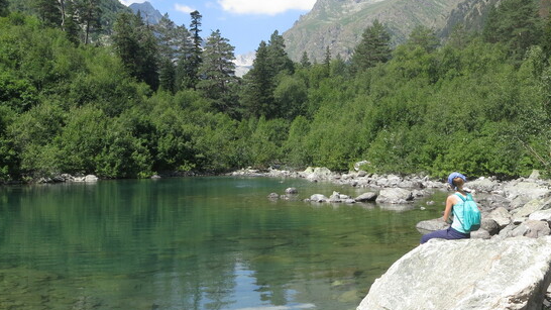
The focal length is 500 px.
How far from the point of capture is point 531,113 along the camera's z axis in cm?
4345

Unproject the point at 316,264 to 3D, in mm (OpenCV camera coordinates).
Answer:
(1414, 3733, 17435)

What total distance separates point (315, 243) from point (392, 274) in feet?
36.4

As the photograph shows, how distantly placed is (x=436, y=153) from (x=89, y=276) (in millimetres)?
53728

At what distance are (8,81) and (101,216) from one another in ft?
194

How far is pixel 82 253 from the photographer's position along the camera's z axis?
1946 centimetres

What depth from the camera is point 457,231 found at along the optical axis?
11764 mm

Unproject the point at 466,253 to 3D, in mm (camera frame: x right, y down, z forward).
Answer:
(3700, 1901, 9763)

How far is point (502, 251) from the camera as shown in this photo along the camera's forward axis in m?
9.39

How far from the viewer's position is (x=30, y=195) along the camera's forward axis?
46883 millimetres

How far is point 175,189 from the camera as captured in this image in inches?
2221

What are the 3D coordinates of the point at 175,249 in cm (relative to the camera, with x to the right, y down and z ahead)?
(-407, 383, 2055)

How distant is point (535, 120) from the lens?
126 ft

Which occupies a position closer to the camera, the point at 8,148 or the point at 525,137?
the point at 525,137

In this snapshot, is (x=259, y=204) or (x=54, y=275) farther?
(x=259, y=204)

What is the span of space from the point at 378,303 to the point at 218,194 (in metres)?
39.5

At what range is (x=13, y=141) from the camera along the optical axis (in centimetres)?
6390

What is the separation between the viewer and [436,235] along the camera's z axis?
1211 centimetres

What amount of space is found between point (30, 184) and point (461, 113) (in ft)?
186

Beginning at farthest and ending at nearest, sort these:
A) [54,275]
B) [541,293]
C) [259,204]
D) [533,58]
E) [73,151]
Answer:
[73,151] > [533,58] > [259,204] > [54,275] > [541,293]

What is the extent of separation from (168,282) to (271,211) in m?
18.7

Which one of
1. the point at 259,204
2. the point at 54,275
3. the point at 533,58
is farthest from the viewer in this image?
the point at 533,58

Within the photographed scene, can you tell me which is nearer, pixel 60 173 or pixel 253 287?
pixel 253 287
